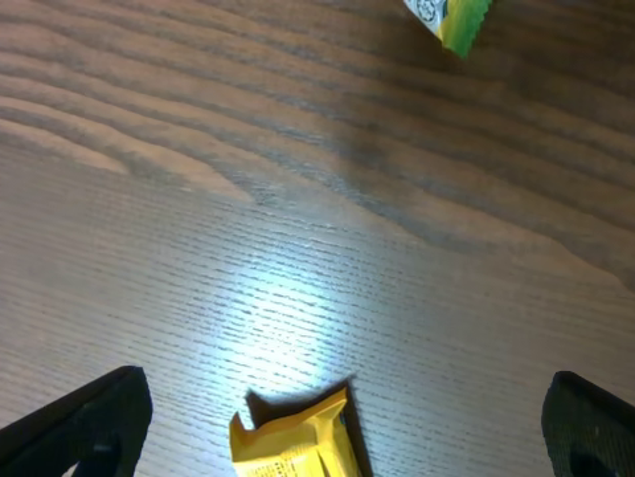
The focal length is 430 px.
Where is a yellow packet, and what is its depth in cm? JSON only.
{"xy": [296, 445], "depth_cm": 18.4}
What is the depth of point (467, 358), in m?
0.193
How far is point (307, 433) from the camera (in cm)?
18.8
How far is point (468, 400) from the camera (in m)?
0.197
